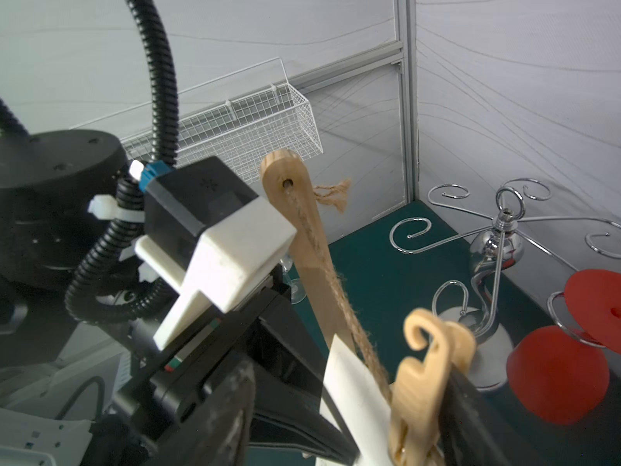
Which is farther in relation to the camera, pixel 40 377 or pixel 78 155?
pixel 40 377

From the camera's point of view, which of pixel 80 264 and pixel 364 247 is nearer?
pixel 80 264

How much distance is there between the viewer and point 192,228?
99 millimetres

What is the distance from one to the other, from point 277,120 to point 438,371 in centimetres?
51.1

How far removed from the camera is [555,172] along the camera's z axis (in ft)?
1.141

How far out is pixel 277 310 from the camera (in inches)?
6.28

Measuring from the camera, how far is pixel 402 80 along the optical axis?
0.566 m

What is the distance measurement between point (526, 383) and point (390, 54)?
1.895 ft

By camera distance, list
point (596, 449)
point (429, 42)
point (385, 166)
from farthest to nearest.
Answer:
point (385, 166) > point (429, 42) > point (596, 449)

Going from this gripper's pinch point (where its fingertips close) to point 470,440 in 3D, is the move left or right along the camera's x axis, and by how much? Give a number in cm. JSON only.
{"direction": "right", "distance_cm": 2.5}

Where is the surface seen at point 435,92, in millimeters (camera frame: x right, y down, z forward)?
(266, -278, 522)

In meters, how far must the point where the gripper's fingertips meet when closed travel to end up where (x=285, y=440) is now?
0.059

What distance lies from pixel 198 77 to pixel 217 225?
0.479 metres

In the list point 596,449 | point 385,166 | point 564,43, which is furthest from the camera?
point 385,166

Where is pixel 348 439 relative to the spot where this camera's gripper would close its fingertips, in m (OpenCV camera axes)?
(0.007, 0.042, 0.029)

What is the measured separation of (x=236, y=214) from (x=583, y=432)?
58.2cm

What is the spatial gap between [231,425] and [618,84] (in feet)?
1.450

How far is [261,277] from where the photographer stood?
108 millimetres

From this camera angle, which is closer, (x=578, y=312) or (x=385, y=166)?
(x=578, y=312)

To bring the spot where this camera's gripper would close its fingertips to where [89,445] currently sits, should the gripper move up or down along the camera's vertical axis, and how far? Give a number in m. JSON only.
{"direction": "down", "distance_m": 0.220}

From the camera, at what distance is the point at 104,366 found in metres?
0.689

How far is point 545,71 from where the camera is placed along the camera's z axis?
308 mm

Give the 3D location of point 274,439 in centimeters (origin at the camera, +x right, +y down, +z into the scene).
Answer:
(-1.6, 9.1, 12.9)

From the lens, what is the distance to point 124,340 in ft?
0.608

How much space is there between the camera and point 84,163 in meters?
0.144

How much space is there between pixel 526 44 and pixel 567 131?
124 millimetres

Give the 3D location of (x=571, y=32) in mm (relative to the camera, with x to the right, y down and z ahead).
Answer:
(303, -218, 265)
